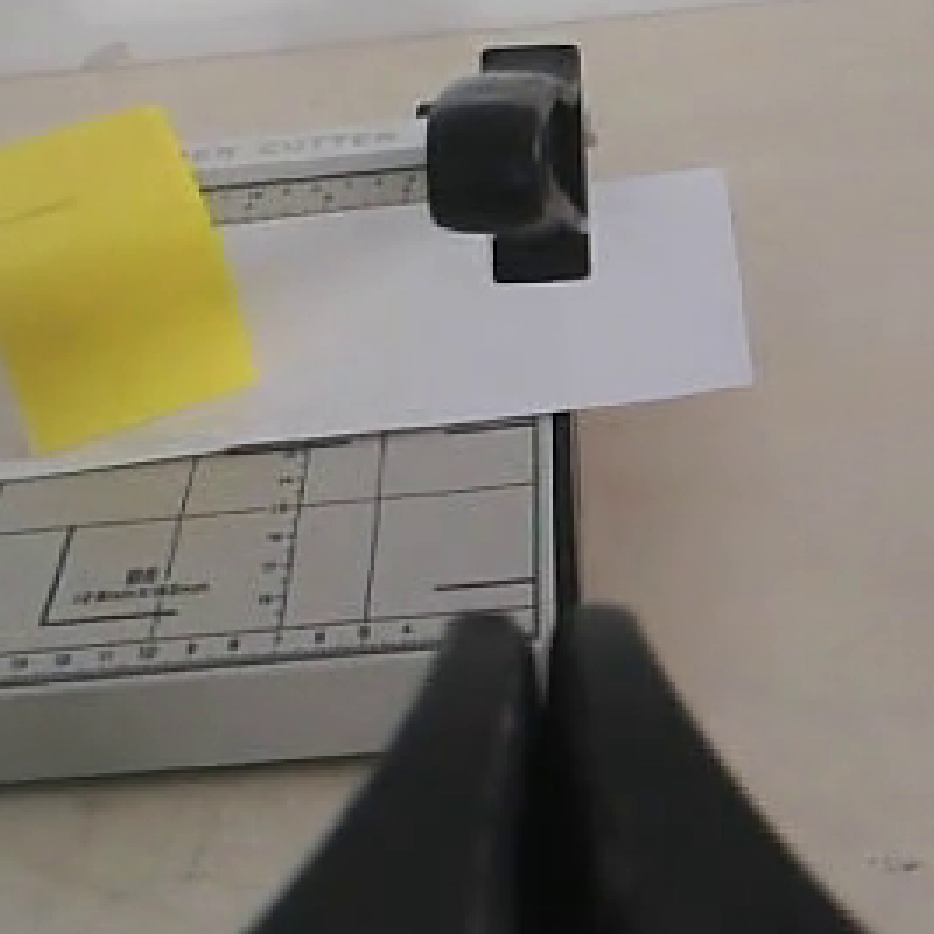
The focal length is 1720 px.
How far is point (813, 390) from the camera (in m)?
0.502
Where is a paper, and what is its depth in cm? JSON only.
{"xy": [99, 274], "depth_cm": 43.9}
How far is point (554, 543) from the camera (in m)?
0.413
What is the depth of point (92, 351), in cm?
44.9
